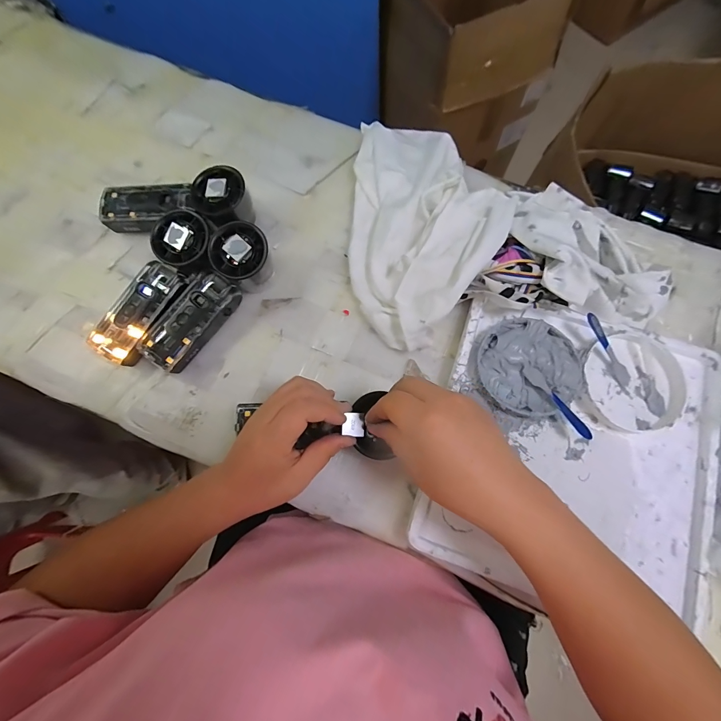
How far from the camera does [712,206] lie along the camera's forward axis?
75.3 centimetres

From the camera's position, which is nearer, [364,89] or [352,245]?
[352,245]

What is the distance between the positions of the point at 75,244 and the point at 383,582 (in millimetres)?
489

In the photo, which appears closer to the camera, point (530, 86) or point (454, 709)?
point (454, 709)

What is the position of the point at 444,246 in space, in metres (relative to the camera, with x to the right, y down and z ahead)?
(0.088, -0.119, 0.355)

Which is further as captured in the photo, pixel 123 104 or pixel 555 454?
pixel 123 104

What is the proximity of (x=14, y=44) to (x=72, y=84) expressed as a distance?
0.431 ft

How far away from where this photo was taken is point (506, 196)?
0.364 meters

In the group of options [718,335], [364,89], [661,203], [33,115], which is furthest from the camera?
[364,89]

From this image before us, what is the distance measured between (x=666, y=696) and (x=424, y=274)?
1.114 ft

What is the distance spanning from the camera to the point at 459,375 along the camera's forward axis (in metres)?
0.342

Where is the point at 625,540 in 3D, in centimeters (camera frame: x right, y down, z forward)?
(24.0, 16.3, 30.8)

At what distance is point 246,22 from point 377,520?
88.7cm

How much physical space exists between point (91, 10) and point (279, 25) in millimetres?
320

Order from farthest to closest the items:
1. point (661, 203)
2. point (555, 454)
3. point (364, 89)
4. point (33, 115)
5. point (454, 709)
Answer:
1. point (364, 89)
2. point (661, 203)
3. point (33, 115)
4. point (555, 454)
5. point (454, 709)

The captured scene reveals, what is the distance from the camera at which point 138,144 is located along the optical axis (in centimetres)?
43.3

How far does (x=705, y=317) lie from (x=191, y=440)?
572 mm

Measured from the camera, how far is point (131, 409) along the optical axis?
0.355 meters

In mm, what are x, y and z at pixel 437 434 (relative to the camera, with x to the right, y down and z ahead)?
(48, 47, 214)

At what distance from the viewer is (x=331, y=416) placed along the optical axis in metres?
0.261

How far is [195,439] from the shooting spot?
0.346 meters

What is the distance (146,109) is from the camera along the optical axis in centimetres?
44.2

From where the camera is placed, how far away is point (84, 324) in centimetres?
37.8
